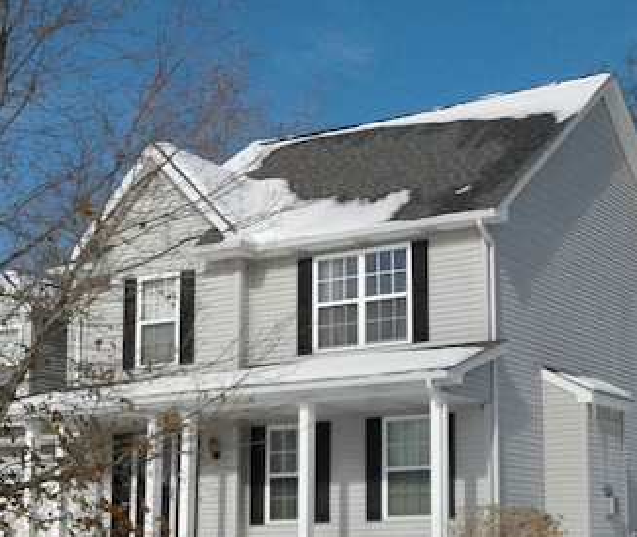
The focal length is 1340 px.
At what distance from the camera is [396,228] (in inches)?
753

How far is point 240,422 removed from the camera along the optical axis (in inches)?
779

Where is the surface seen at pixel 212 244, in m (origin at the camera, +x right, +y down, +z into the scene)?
(-1.61, -0.37, 20.49)

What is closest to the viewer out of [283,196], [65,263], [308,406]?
[65,263]

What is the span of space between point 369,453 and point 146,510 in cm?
899

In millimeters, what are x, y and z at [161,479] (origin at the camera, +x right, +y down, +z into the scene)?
(-2414, 3242, 20502)

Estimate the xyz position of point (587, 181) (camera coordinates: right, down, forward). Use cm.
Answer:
(444, -144, 2213)

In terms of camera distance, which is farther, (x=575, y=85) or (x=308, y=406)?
(x=575, y=85)

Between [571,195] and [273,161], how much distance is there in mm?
5424

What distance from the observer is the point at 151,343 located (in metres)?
21.0

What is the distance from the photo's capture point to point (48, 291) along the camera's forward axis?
33.6 ft

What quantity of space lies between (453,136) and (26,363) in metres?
13.2

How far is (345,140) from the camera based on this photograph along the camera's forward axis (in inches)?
921

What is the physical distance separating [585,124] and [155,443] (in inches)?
483

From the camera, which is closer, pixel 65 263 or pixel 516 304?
pixel 65 263

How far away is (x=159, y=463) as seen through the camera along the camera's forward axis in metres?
20.3

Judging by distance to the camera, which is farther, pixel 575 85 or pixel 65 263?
pixel 575 85

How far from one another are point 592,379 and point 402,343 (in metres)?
3.81

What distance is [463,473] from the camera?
18.4 metres

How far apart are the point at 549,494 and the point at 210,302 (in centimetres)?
598

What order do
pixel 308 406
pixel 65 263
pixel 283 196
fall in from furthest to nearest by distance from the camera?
pixel 283 196 > pixel 308 406 > pixel 65 263

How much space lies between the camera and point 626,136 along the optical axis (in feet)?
76.8

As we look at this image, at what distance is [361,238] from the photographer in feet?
64.0
